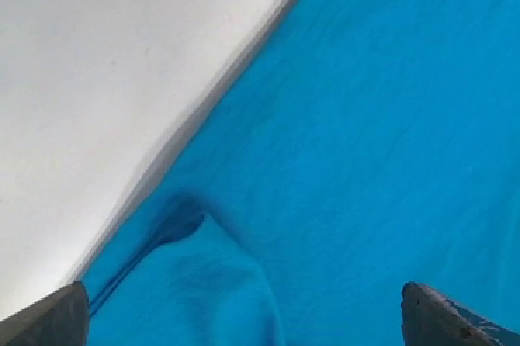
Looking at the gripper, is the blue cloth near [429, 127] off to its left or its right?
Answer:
Right
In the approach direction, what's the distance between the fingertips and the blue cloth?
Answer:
~0.127 meters
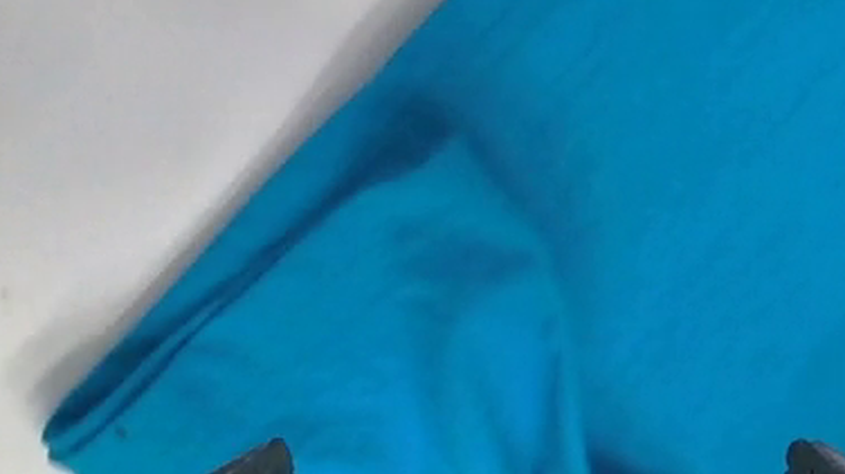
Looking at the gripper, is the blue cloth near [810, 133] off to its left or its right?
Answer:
Right
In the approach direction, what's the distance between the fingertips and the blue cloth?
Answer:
~0.121 meters
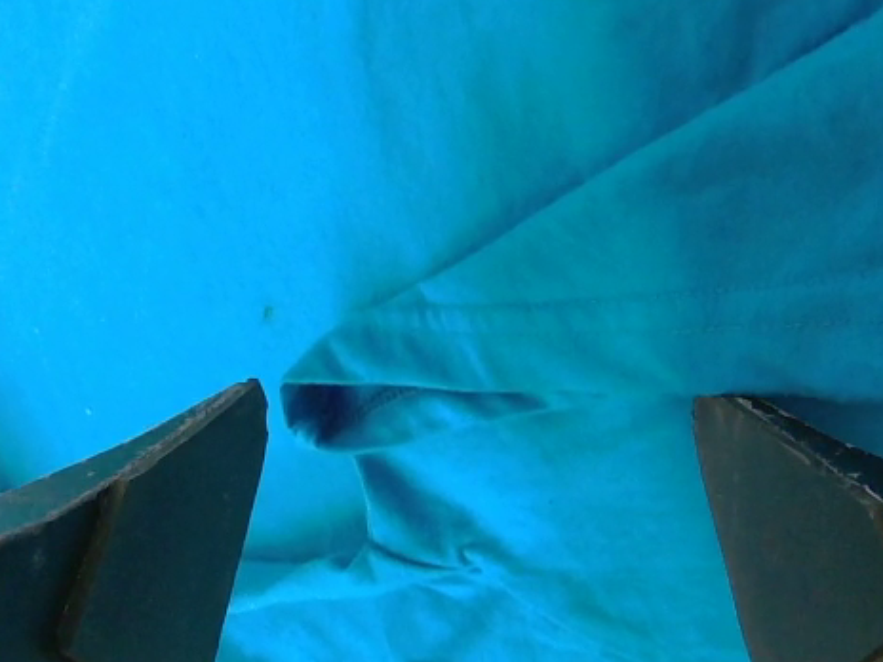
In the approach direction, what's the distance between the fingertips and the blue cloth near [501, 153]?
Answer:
~0.051 meters
